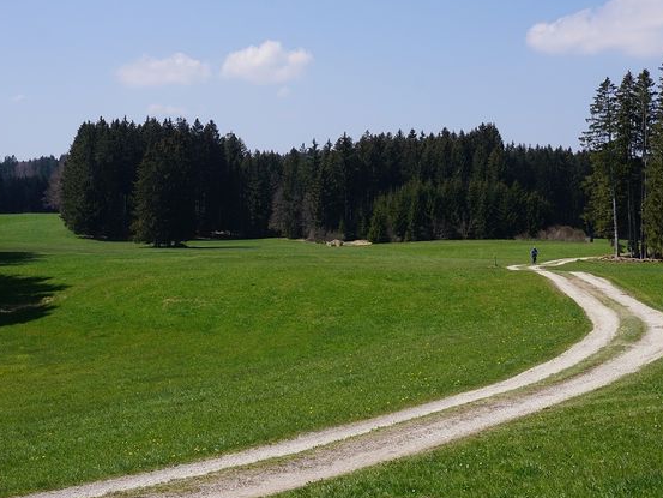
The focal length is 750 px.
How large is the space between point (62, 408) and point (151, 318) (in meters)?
20.6

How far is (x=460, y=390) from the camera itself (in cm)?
2355

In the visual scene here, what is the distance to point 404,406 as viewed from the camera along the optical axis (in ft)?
71.2

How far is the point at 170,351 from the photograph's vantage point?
39618 mm

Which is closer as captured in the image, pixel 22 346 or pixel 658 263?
pixel 22 346

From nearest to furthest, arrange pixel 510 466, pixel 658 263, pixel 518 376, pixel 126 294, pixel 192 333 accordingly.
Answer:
pixel 510 466, pixel 518 376, pixel 192 333, pixel 126 294, pixel 658 263

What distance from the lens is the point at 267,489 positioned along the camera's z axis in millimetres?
14515

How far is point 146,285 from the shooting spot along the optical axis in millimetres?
54370

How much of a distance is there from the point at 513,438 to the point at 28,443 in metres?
13.2

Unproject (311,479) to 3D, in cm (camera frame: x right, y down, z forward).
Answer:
(-41, 461, 1500)

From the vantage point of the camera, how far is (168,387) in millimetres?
30213

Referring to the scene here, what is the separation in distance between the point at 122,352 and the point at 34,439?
1885 cm

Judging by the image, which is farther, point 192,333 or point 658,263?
point 658,263

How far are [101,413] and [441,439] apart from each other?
12.6m

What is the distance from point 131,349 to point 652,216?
52939 millimetres

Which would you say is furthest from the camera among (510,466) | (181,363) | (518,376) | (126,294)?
(126,294)

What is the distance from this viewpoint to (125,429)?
21.3 metres

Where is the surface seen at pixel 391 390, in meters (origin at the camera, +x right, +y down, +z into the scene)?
(1.89, 4.48, 23.75)

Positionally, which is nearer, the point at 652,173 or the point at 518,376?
the point at 518,376

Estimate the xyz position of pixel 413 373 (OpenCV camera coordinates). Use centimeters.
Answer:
(287, 439, 2642)

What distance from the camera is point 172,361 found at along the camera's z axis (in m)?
36.7

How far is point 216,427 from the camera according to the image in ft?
67.1

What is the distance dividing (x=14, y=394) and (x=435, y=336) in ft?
63.9
